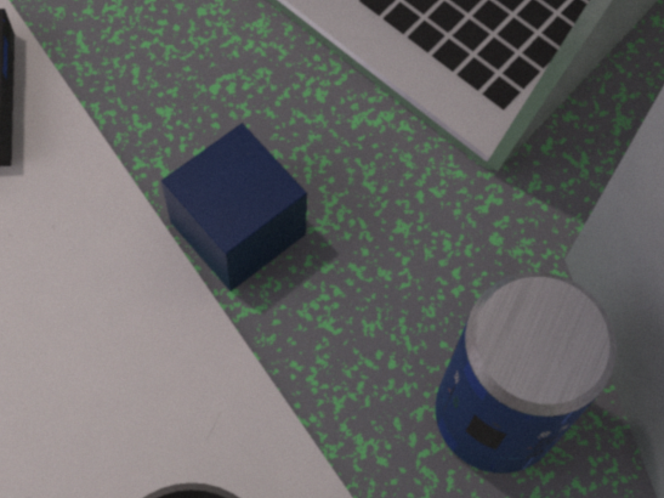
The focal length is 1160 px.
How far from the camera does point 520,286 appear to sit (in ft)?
1.672

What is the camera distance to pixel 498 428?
0.523 meters

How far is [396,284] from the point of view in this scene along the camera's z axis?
639 millimetres

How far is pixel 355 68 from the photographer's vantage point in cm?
69.3

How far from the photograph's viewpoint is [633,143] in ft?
1.711

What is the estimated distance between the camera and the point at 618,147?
678mm

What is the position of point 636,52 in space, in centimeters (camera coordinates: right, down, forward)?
(18.5, -11.9, 70.4)

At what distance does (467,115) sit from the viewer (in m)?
0.669

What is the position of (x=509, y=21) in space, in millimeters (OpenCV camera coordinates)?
(106, -136, 696)

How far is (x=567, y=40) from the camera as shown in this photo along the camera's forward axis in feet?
1.723

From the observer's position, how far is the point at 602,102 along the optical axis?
0.690 m
